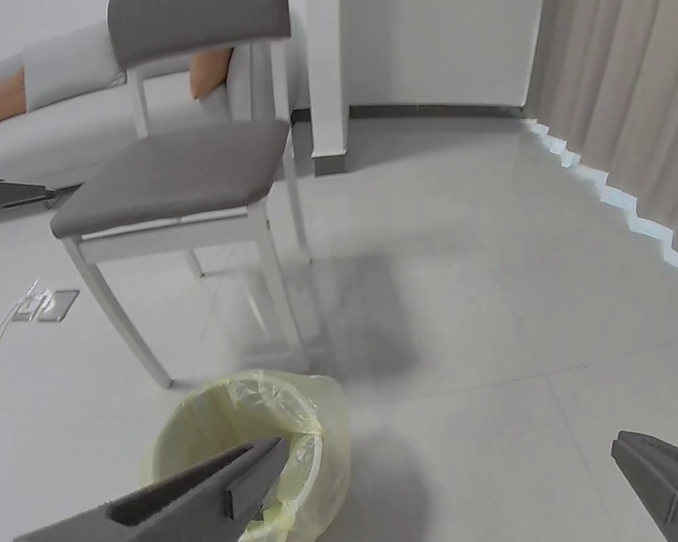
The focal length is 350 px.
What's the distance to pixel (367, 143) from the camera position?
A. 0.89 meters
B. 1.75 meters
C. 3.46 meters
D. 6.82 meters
B.
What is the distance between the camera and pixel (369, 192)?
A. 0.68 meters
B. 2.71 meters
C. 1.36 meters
C.
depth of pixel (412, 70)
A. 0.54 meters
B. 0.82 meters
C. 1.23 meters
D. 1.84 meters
D.
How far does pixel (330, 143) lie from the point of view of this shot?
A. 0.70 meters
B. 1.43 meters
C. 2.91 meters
B.
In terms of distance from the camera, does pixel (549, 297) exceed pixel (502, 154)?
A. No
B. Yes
A.
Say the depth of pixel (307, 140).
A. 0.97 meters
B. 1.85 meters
B.
